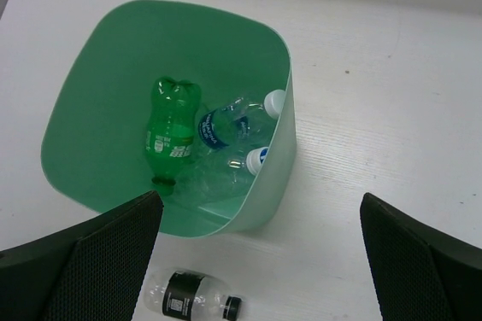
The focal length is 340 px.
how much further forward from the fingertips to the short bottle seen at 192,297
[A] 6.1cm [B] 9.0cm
A
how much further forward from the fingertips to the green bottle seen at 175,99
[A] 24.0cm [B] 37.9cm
A
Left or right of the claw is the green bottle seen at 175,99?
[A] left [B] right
A
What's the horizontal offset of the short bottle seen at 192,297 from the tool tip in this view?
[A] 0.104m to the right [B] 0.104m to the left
B
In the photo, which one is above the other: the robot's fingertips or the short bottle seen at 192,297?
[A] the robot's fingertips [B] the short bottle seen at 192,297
A
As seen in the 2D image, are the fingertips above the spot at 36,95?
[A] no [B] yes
A
